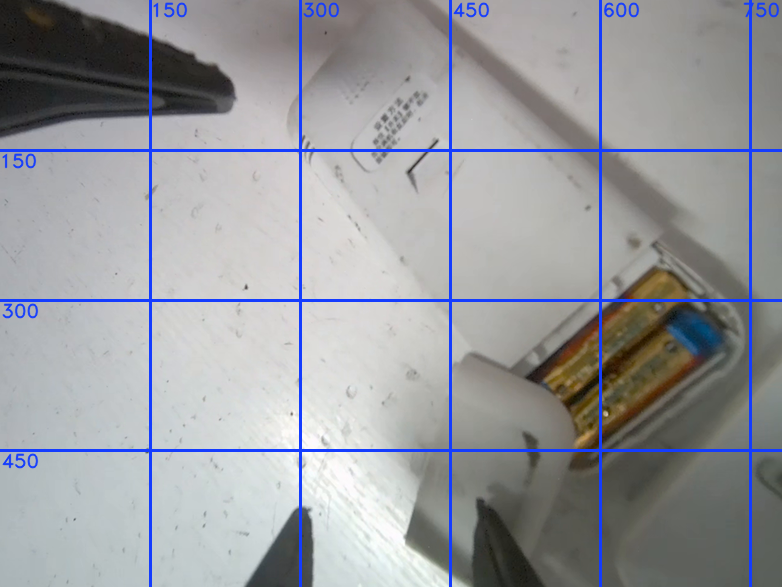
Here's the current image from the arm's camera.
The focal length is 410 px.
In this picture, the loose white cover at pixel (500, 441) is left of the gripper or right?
right
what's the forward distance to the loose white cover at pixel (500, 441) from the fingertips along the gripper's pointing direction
0.7 cm
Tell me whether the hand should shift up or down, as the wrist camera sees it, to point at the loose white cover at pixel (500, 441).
up
